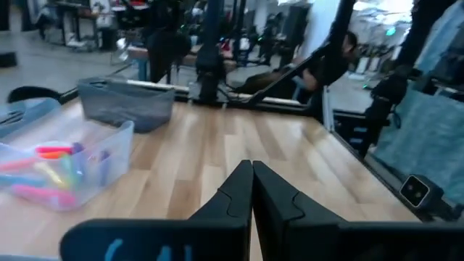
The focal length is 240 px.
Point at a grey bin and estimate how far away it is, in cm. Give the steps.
Position in the image: (118, 102)
Edges: (81, 100), (171, 113)
Size in the image = √((171 − 81)² + (113 − 100)²) = 91 px
True size ≈ 19.8 cm
Distance = focal length × true size ÷ size in the image = 240 × 19.8 ÷ 91 = 52.2 cm
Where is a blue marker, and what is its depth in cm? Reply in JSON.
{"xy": [36, 182], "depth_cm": 28.4}
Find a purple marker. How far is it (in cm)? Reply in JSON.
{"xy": [105, 154], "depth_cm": 32.0}
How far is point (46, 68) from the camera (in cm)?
342.6
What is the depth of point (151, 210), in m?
0.32
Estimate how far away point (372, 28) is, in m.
3.27
